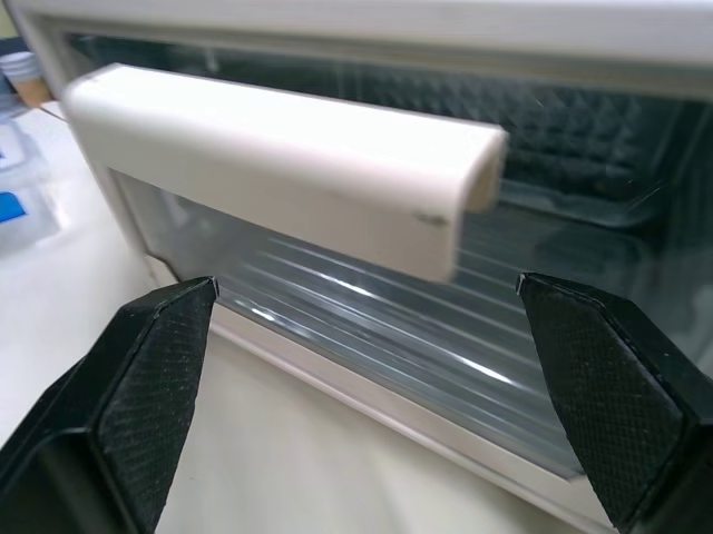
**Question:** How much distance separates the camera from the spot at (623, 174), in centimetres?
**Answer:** Roughly 24.6 centimetres from the viewpoint.

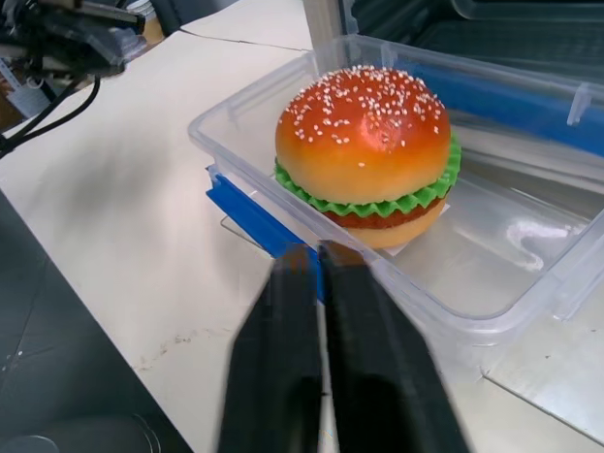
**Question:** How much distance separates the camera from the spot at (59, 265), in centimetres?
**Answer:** Roughly 33.2 centimetres from the viewpoint.

